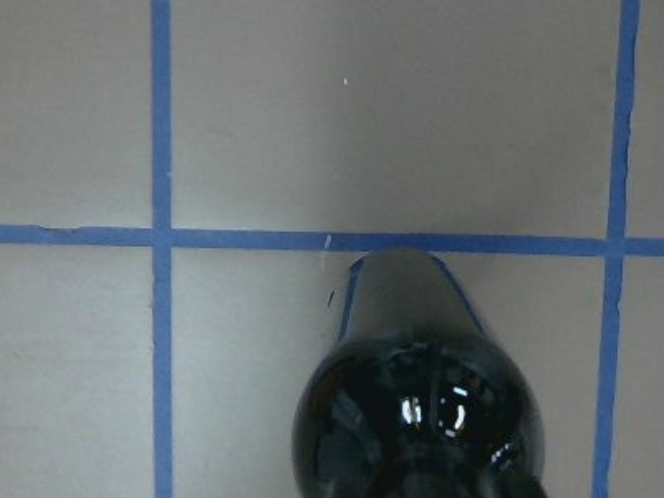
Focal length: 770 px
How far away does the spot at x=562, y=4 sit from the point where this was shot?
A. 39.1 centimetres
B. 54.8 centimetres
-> A
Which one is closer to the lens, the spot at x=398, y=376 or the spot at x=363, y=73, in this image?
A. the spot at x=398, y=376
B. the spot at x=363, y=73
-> A
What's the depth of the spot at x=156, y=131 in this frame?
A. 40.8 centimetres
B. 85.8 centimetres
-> A
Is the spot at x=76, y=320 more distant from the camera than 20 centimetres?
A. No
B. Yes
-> B
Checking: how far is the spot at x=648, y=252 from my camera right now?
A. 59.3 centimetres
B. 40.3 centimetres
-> B
